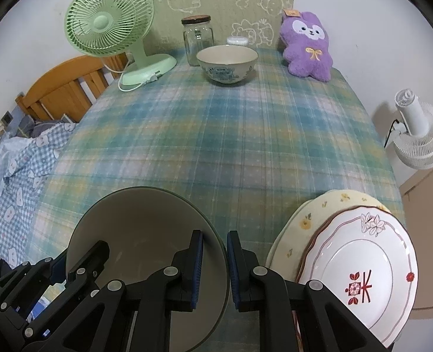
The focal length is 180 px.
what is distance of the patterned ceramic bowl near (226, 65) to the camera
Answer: 0.273 m
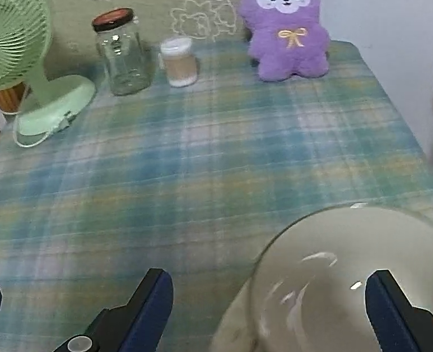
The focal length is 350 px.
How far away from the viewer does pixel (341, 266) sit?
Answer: 0.181 m
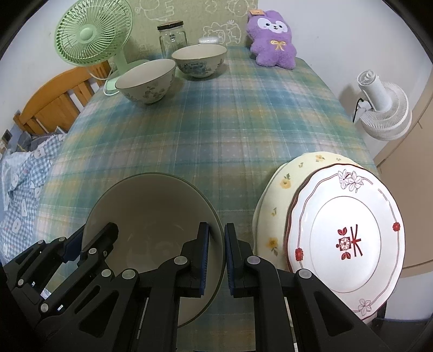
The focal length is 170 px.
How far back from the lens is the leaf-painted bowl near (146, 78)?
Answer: 0.282 m
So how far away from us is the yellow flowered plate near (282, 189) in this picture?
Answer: 0.153 m
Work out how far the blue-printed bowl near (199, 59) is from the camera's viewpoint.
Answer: 0.251 m
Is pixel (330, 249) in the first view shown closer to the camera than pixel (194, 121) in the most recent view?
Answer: yes
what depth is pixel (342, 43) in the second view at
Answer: 0.623 m
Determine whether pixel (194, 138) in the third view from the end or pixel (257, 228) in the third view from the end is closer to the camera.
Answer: pixel (257, 228) in the third view from the end
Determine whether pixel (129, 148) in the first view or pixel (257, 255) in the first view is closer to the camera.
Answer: pixel (257, 255) in the first view
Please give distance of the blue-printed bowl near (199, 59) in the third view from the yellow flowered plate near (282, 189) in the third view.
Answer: 0.280 m
